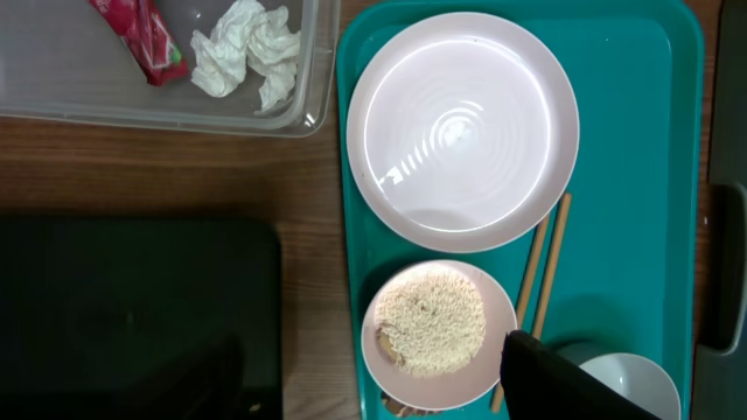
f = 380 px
Operator: Starting a slow downward pan at the top of the picture, which would a viewer see before the other: the rice or the red wrapper?
1. the red wrapper
2. the rice
Robot: 1. the red wrapper
Operator: Is there more horizontal room between the red wrapper and the right edge of the photo than between it and the left edge?
1. no
2. yes
Robot: 2. yes
Operator: To make space for a caption beside the red wrapper, away from the rice, should the image be padded on the left or right edge?
1. left
2. right
Robot: 1. left
